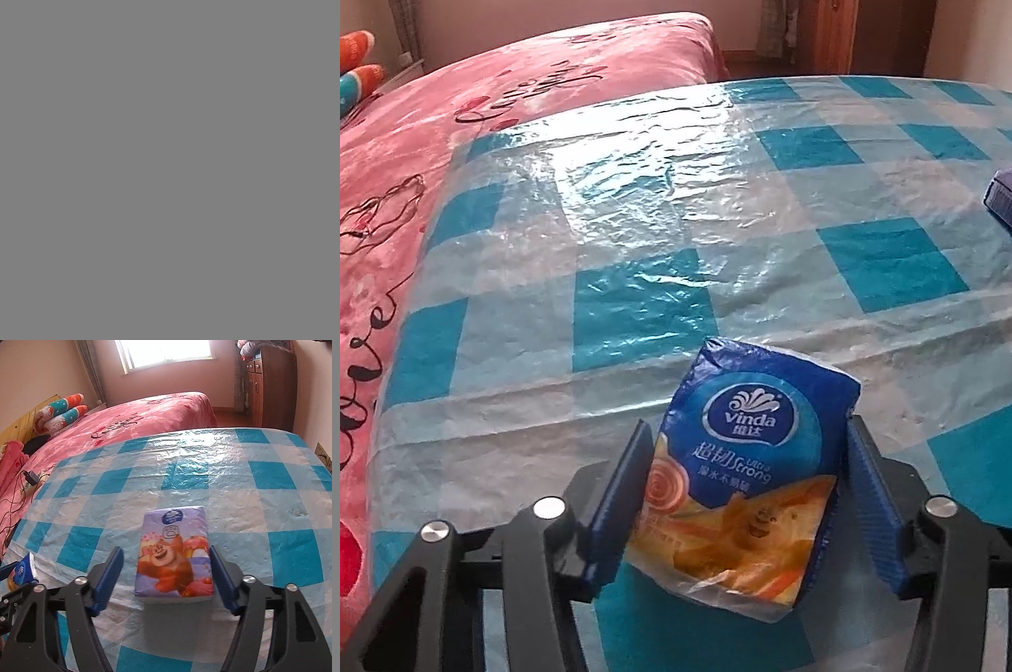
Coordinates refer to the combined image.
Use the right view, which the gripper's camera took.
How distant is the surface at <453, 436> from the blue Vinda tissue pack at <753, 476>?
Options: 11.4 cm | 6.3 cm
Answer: 11.4 cm
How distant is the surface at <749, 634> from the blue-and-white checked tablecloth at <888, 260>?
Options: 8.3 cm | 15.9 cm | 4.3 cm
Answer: 15.9 cm
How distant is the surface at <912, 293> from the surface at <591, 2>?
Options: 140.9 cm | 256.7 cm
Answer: 256.7 cm
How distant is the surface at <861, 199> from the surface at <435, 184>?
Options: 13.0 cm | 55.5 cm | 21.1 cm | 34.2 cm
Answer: 55.5 cm
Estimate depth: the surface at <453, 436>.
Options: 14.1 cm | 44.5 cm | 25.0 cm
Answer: 14.1 cm
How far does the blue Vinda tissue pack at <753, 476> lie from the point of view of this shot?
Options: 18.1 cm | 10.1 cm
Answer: 10.1 cm
